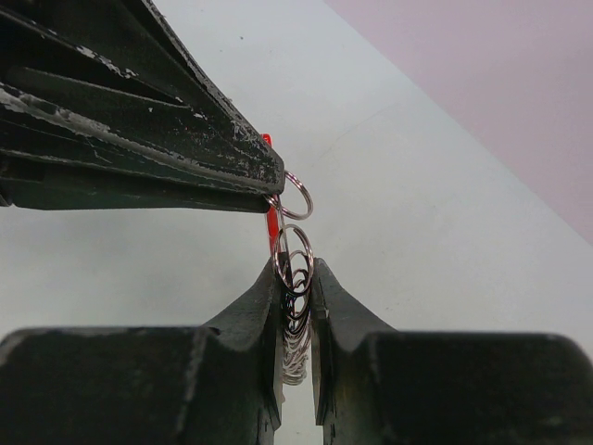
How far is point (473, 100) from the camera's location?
61.3cm

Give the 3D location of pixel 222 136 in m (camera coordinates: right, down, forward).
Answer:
(-0.024, -0.027, 0.113)

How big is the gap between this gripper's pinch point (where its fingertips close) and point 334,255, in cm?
24.0

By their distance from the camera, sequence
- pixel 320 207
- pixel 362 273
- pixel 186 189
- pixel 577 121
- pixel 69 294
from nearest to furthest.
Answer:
pixel 186 189 < pixel 69 294 < pixel 362 273 < pixel 320 207 < pixel 577 121

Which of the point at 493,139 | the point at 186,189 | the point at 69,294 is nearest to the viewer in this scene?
the point at 186,189

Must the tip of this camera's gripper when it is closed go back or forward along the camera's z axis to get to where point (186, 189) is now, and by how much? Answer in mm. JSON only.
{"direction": "back", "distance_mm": 31}

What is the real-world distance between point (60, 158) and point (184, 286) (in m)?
0.22

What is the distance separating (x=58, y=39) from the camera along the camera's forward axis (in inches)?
3.60

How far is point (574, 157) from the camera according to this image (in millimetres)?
556

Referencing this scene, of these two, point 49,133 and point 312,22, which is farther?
point 312,22

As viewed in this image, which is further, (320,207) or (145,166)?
(320,207)

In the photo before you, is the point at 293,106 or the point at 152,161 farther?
the point at 293,106

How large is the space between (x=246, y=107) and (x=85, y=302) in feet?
0.97

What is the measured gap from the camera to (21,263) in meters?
0.27

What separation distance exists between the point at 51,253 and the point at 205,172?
0.24 m

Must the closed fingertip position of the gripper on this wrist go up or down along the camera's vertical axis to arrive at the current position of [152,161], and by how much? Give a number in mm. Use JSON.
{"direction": "up", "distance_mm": 35}

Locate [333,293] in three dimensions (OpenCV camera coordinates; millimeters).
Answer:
(9, 20, 104)

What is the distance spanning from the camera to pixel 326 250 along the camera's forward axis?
1.268 feet

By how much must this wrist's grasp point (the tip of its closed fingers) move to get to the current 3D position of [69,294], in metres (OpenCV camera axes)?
(-0.172, 0.035, 0.120)

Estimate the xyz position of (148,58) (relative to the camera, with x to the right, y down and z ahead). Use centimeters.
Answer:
(-4.6, -5.0, 10.8)

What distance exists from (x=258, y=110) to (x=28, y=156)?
390 millimetres

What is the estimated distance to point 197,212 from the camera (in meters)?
0.35

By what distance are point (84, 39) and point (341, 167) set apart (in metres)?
0.39

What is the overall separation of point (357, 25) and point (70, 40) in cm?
70.1

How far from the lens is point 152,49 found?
0.11 m

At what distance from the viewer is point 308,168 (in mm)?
443

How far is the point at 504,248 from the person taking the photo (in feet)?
1.67
